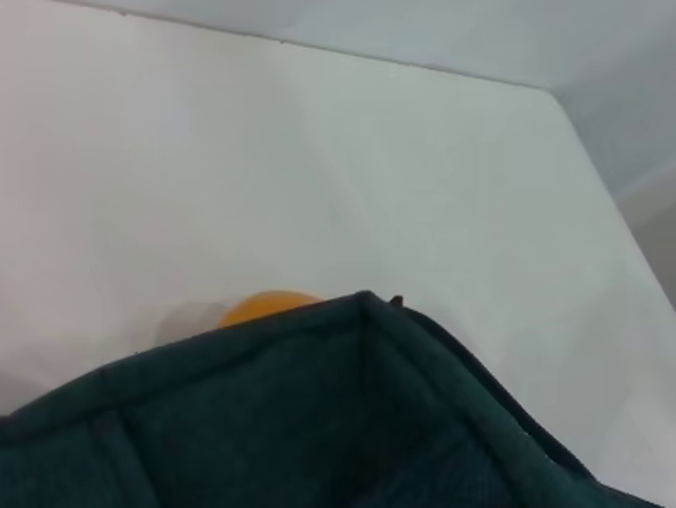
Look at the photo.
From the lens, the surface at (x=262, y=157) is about 0.566 meters away.
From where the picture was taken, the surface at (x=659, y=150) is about 1.284 meters away.
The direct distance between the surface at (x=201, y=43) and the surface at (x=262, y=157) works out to 0.073 meters.
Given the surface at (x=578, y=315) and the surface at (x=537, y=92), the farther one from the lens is the surface at (x=537, y=92).
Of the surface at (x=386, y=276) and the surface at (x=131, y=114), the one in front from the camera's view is the surface at (x=131, y=114).
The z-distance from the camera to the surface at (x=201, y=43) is 0.575 meters.
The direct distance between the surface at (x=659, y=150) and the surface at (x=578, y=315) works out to 0.605 meters.
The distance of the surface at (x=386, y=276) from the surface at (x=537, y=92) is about 0.373 meters.
